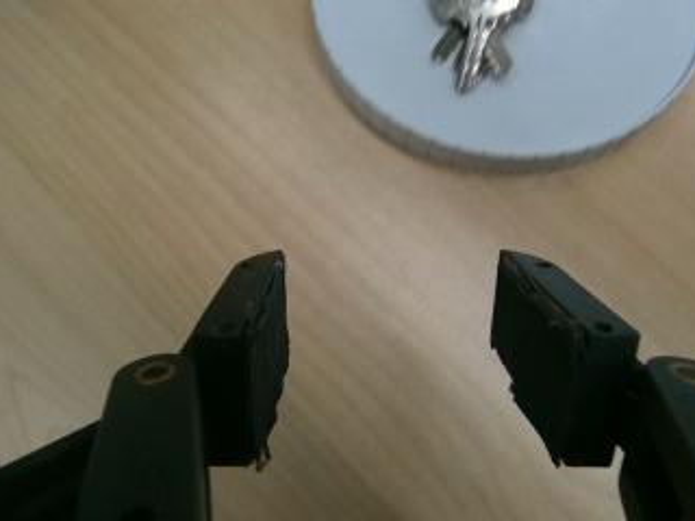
1. I need to know which of the point at column 1, row 116 and the dish @ column 587, row 107 is farther from the camera. Tell me briefly.
That would be the point at column 1, row 116.
2. What's the z-distance of the point at column 381, row 211 from the camera? Tell me briefly.
Depth: 19.3 centimetres.
3. Where along the depth axis is the point at column 224, row 244, counting from the camera? Tell me briefly.
Close to 19.3 centimetres.
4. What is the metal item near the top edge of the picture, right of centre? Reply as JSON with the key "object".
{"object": "keys"}
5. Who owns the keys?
I can't tell from the photo who owns the keys.
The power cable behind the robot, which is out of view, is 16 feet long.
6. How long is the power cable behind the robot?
The power cable behind the robot is 16 feet long.
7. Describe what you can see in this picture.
A light wooden surface fills most of the view, with two black gripper fingers reaching in from the bottom left and bottom right. At the top right is a round, pale object with a ridged edge, and some silver keys are lying on it. Nothing is between the gripper fingers except the bare wooden surface.
